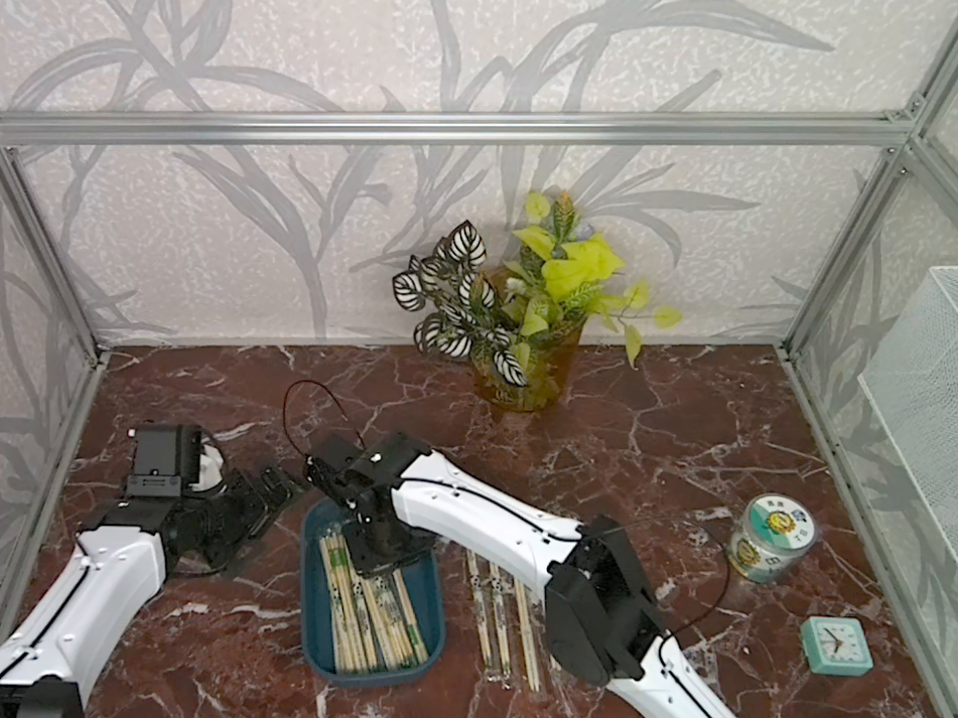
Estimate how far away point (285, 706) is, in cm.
85.9
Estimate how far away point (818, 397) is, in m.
1.214
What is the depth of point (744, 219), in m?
1.102
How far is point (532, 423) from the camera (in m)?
1.139
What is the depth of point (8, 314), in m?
1.051
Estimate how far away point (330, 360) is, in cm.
121.2
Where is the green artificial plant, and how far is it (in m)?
(530, 313), 0.969 m
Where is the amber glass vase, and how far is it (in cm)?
(544, 363), 118.4 cm
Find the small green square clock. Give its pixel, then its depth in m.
(831, 647), 0.882 m
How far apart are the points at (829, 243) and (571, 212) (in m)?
0.424
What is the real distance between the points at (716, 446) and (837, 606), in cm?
26.7
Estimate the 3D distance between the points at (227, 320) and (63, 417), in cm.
30.2
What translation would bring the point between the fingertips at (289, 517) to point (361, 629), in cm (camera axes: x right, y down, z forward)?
8.2, 14.2, 3.1
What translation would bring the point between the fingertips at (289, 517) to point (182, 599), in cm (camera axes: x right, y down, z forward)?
-14.7, 11.5, 6.9
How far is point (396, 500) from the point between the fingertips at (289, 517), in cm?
21.9
